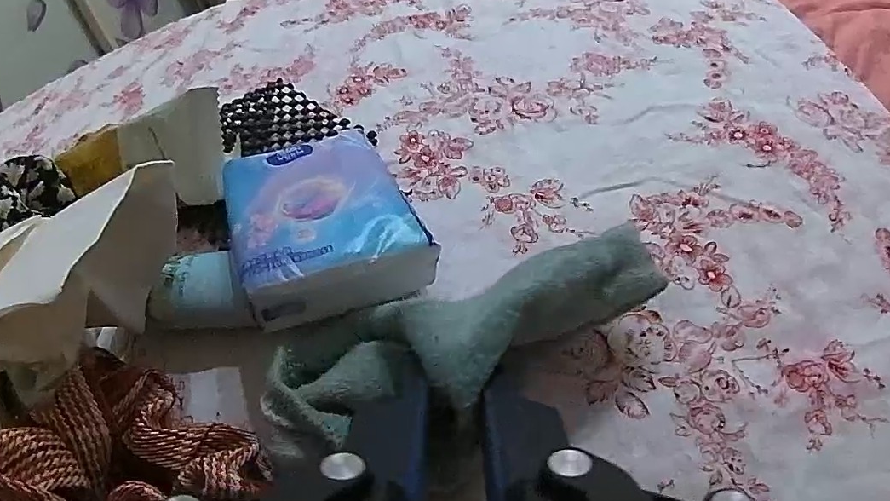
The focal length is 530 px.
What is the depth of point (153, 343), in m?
0.16
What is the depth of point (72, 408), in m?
0.09
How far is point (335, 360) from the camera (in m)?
0.13
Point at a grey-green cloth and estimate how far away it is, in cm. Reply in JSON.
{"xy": [341, 365], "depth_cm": 12.5}
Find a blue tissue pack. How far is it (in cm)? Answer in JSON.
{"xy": [327, 238], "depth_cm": 13.9}
